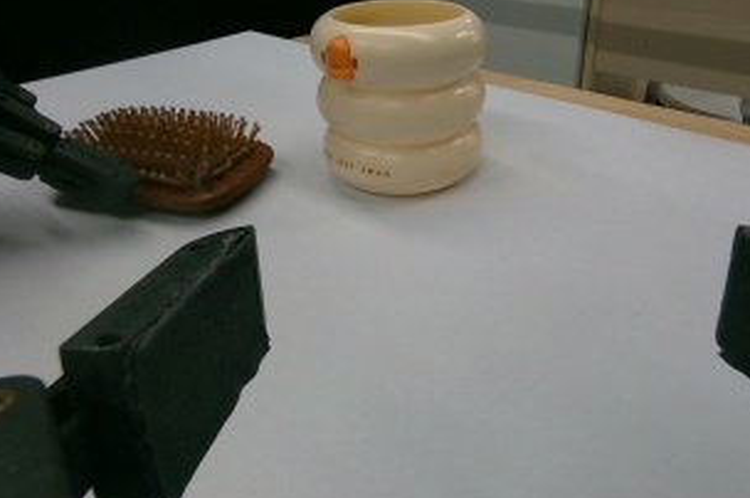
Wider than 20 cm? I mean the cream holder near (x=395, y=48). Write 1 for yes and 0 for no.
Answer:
0
